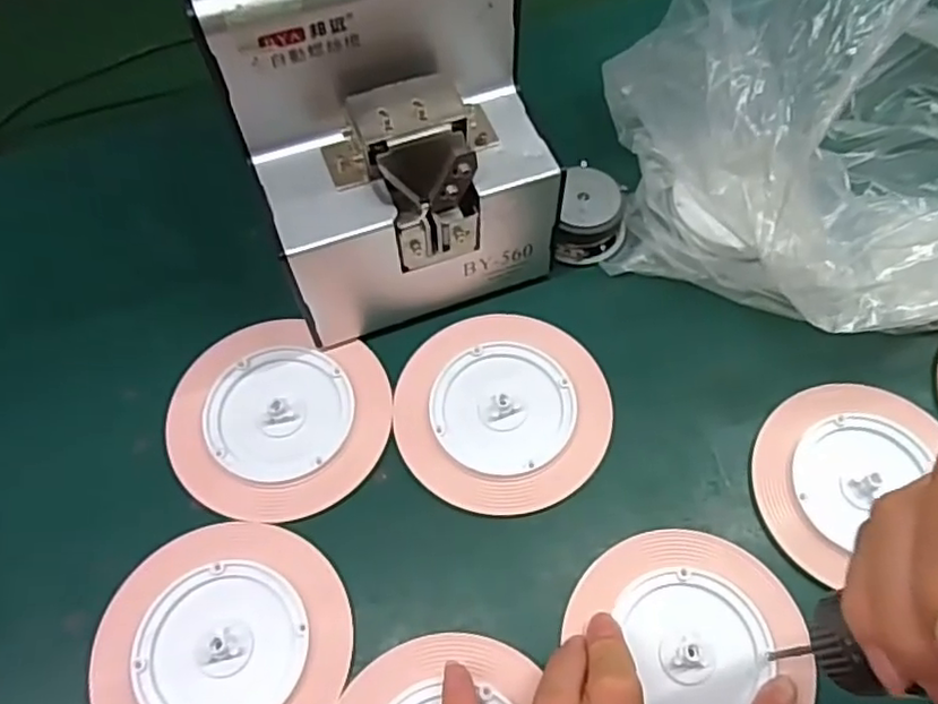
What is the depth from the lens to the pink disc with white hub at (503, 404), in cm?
34.3
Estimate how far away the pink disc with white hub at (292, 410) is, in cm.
33.9
